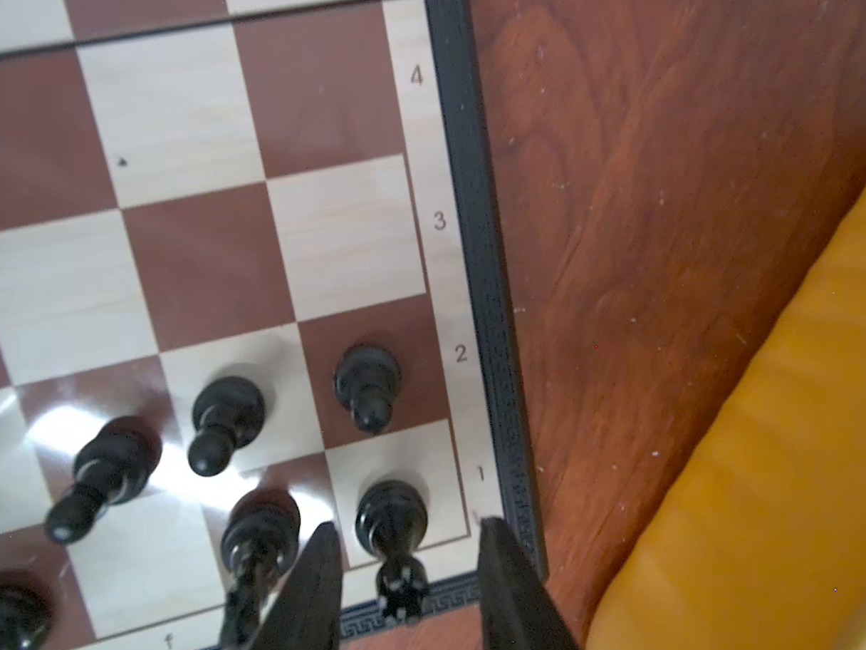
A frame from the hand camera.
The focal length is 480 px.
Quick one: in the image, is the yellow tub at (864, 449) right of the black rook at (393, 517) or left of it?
right
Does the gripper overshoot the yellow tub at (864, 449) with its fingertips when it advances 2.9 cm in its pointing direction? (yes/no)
Yes
